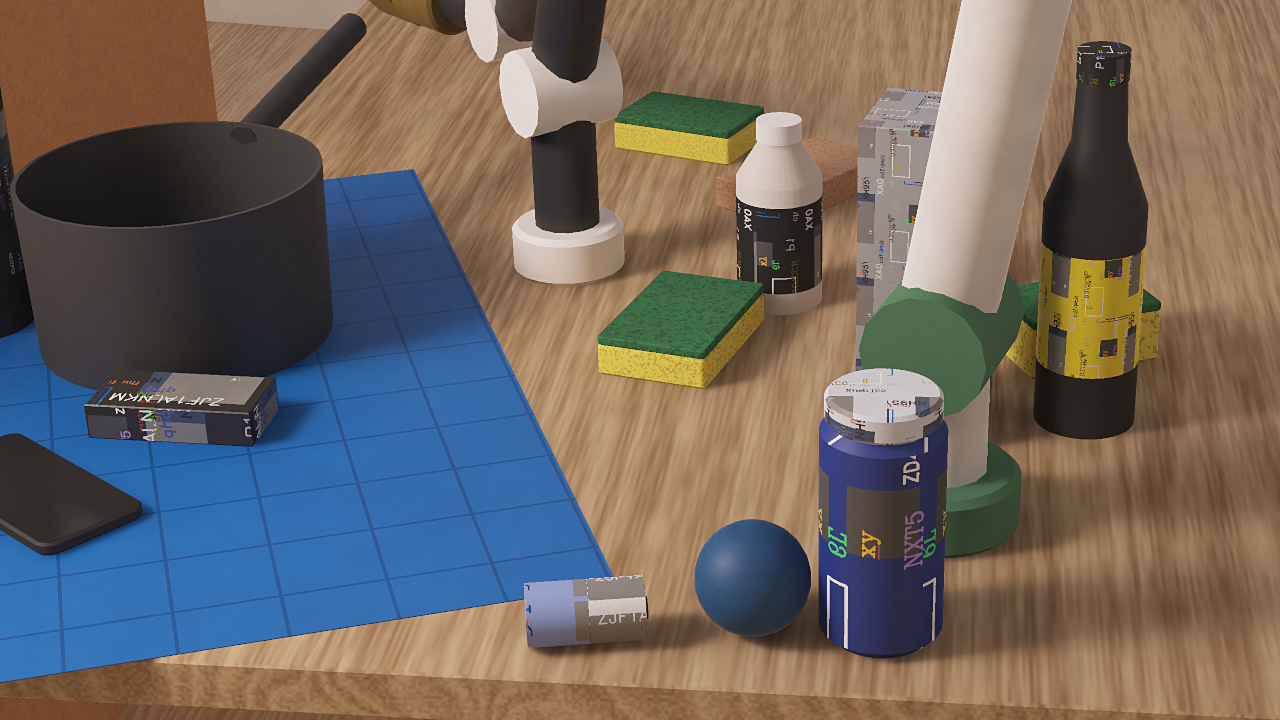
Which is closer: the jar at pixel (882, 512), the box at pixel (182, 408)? The jar
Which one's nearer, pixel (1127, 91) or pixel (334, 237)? Pixel (1127, 91)
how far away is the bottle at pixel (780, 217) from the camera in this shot 1.50 m
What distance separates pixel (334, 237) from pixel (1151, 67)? 0.75 m
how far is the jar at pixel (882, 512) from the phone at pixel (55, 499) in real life 0.50 m
